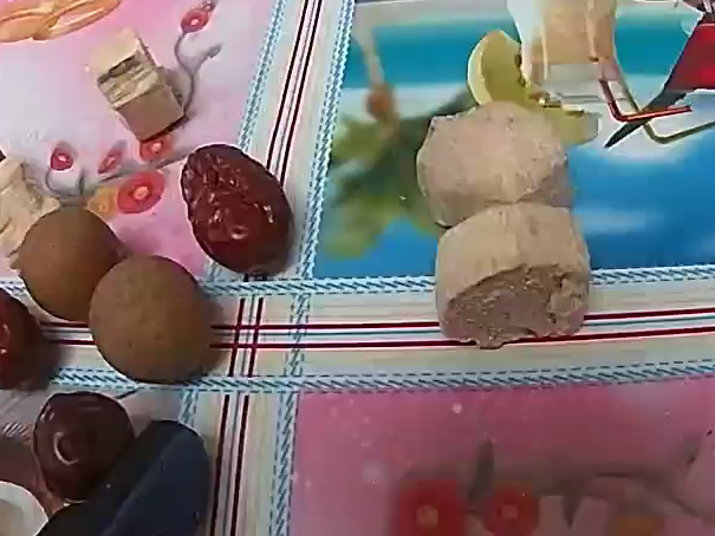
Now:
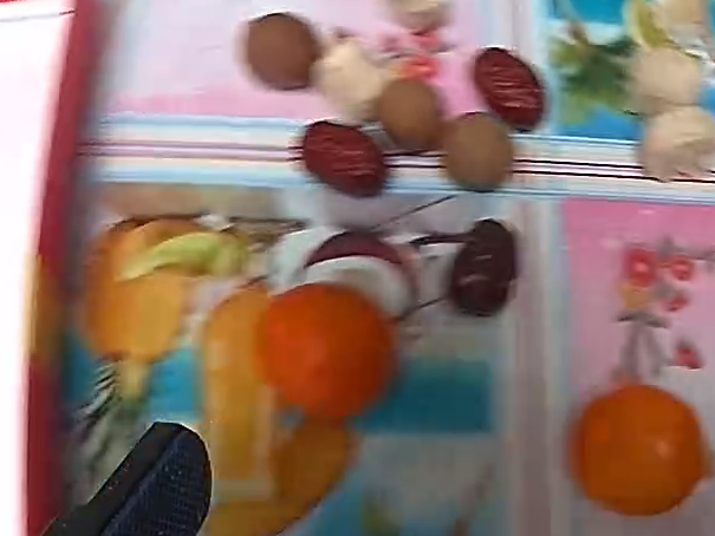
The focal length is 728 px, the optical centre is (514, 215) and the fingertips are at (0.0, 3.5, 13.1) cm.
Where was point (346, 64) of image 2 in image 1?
out of view
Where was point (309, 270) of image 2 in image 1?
out of view
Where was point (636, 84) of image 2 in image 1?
[433, 177]
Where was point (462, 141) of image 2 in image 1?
[98, 305]
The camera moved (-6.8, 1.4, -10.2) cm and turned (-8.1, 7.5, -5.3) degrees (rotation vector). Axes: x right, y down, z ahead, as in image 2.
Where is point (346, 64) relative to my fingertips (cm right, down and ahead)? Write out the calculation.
Match in image 1: out of view, so can't triangulate
Depth by eye ≈ 20.3 cm
Right of the camera ≈ -4.8 cm
Down from the camera ≈ -4.4 cm
From the fingertips = (right, down, depth) - fingertips = (-4.8, -4.4, 20.3) - (0.0, 3.5, 13.1) = (-4.8, -7.9, 7.2) cm
Between the fingers? no
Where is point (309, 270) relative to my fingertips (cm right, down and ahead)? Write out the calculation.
Match in image 1: out of view, so can't triangulate
Depth by eye ≈ 19.4 cm
Right of the camera = (x - centre x) × depth / focal length = (309 - 514) × 19.4 / 728 = -5.5 cm
Down from the camera = (y - centre y) × depth / focal length = (270 - 215) × 19.4 / 728 = 1.5 cm
From the fingertips = (right, down, depth) - fingertips = (-5.5, 1.5, 19.4) - (0.0, 3.5, 13.1) = (-5.5, -2.0, 6.3) cm
Between the fingers? no
